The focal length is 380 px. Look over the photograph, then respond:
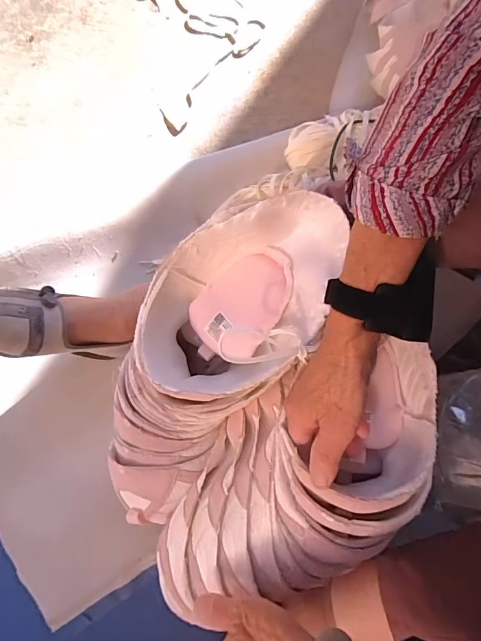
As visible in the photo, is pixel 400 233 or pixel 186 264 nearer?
pixel 400 233

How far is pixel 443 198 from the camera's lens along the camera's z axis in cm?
24.1

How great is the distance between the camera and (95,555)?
512mm

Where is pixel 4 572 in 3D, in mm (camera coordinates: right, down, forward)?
(-307, 319, 541)

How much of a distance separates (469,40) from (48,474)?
0.62 m

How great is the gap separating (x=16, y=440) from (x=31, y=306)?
0.22 meters

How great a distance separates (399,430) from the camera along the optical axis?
377mm

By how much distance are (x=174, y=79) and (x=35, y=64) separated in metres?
0.29

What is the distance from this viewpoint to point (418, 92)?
222 millimetres

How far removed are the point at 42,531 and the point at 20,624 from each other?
110mm

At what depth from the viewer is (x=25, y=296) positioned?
43.6 cm

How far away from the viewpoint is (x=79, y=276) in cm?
60.0

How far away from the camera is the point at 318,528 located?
0.36 metres

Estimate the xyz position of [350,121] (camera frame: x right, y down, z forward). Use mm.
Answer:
(178, -326, 584)

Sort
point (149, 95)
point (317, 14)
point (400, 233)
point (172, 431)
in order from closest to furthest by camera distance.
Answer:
point (400, 233) → point (172, 431) → point (149, 95) → point (317, 14)

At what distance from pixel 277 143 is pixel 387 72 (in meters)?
0.22

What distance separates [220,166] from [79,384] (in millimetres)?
411

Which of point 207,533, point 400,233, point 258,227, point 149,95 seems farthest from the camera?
point 149,95

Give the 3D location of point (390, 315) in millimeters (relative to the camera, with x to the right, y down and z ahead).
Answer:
(121, -8, 312)

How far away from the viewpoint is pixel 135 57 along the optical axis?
2.416 feet

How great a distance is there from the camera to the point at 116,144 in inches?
28.03

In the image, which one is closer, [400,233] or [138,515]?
[400,233]

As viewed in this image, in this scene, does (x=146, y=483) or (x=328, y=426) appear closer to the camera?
(x=328, y=426)
